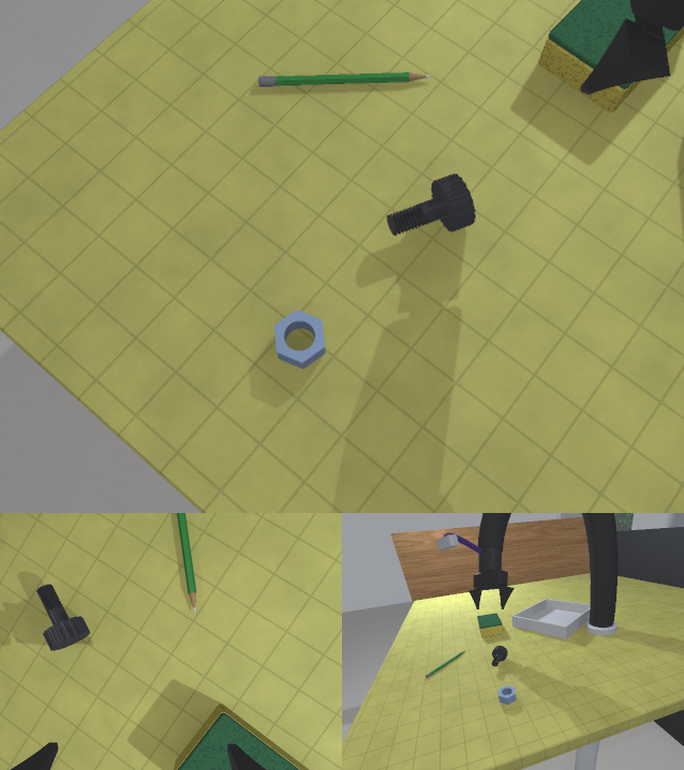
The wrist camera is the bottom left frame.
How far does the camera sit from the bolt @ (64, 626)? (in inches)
about 9.5 inches
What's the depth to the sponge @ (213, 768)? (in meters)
about 0.228 meters
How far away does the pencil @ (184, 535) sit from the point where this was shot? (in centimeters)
about 25.6 centimeters
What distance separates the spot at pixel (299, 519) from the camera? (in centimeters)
about 25.3 centimeters
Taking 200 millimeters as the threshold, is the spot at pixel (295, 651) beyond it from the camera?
yes
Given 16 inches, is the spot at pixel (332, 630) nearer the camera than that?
yes
